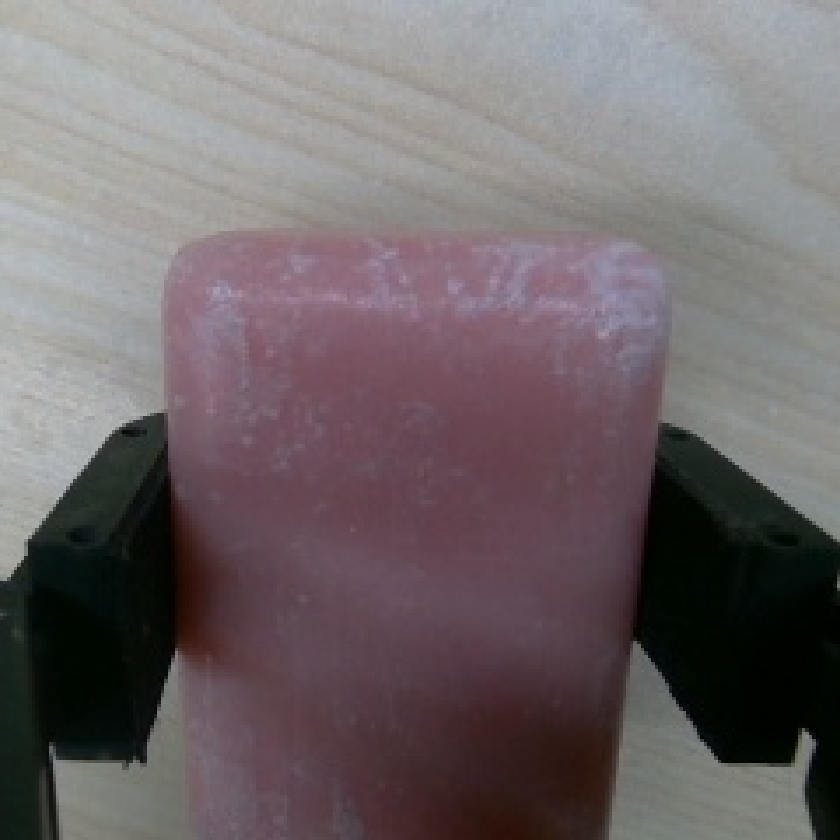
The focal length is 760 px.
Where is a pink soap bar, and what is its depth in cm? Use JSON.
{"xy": [418, 376], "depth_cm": 7.0}
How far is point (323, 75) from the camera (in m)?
0.10
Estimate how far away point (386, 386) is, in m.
0.07
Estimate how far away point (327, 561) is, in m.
0.07
